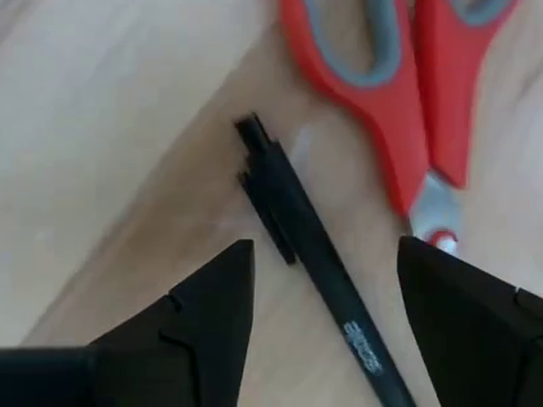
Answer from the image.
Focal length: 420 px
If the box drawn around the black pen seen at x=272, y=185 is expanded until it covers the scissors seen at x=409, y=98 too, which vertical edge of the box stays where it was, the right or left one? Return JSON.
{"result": "left"}
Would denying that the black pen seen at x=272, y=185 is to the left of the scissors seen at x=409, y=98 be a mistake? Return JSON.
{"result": "yes"}
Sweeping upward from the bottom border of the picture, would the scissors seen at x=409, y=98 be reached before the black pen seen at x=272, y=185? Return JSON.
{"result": "no"}
